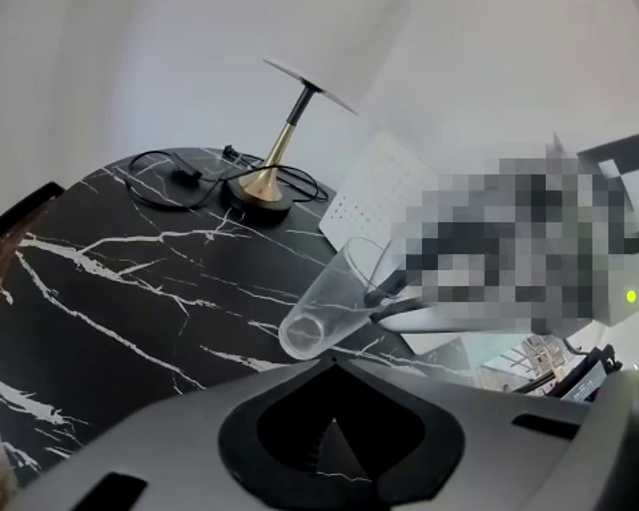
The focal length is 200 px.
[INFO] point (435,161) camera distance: 22 inches
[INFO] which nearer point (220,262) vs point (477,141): point (220,262)
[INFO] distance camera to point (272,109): 20 inches
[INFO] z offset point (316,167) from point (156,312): 18 inches
